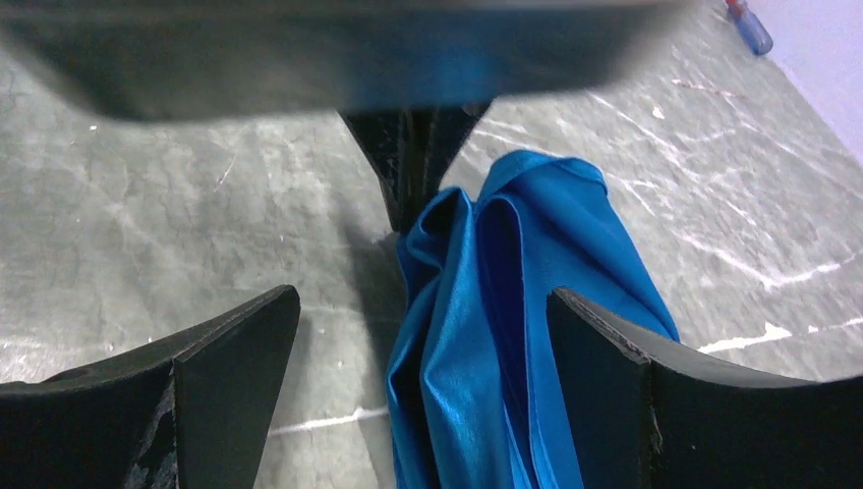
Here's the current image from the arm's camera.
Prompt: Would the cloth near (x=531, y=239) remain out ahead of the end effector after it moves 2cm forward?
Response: yes

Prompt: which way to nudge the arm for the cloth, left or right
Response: right

